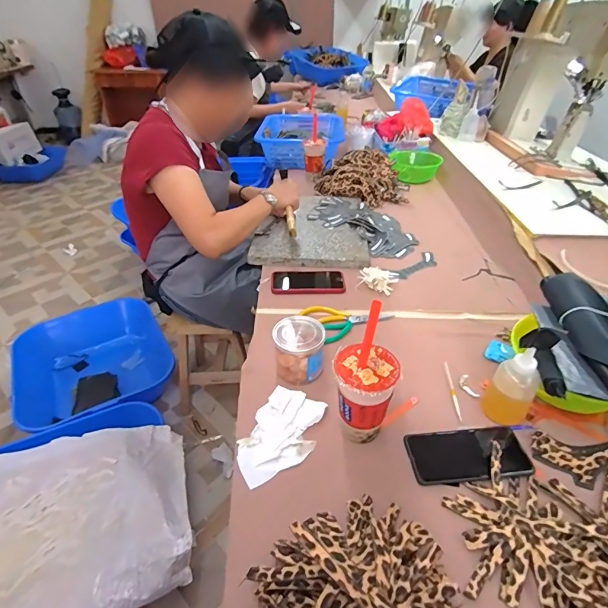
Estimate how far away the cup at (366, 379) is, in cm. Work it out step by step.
Edge pixels: (376, 299), (356, 442)
Real size ≈ 19.3 cm
Size in the image = √((376 − 356)² + (442 − 299)²) = 144 px
Focal length ≈ 380 px
Depth = focal length × real size ÷ size in the image = 380 × 19.3 ÷ 144 = 50.9 cm
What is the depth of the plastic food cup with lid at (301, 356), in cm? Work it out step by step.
Edge pixels: (298, 315), (298, 389)
Real size ≈ 12.5 cm
Size in the image = 389 − 315 = 74 px
Depth = focal length × real size ÷ size in the image = 380 × 12.5 ÷ 74 = 64.2 cm
